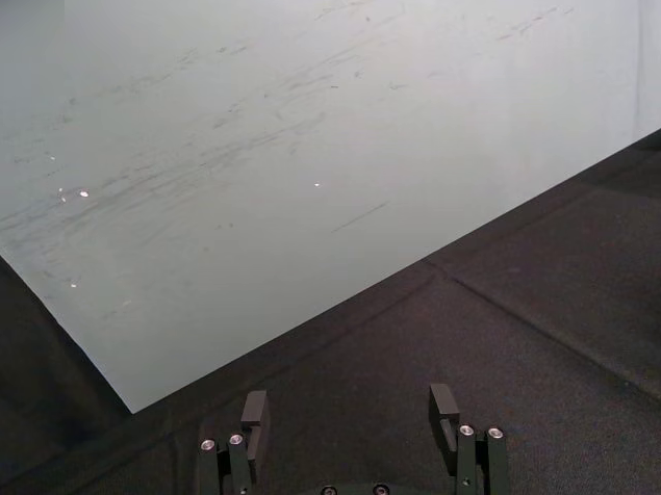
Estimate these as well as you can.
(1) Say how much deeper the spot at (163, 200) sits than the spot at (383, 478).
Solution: About 31.6 cm further away.
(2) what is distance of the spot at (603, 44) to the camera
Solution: Roughly 69.5 cm from the viewpoint.
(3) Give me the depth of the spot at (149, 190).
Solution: Estimated at 64.2 cm.
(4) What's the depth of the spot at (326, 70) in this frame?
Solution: 62.4 cm, roughly.
